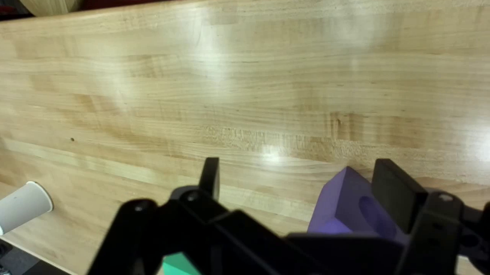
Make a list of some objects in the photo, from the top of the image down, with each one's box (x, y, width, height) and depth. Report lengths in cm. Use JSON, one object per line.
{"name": "purple block", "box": [308, 167, 100, 77], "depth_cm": 22.2}
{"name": "white paper cup", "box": [0, 181, 53, 54], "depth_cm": 57.6}

